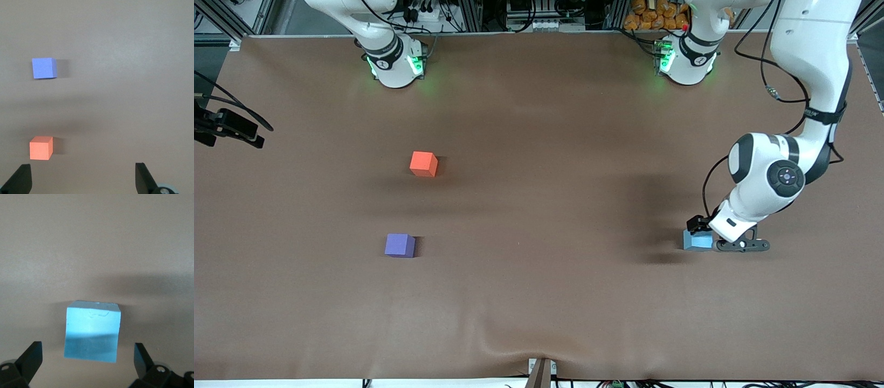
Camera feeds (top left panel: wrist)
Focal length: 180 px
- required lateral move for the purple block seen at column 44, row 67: left
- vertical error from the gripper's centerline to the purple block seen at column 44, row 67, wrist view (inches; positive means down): -4.7
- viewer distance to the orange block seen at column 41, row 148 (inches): 22.5
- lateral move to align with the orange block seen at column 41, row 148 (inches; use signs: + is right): -6.3
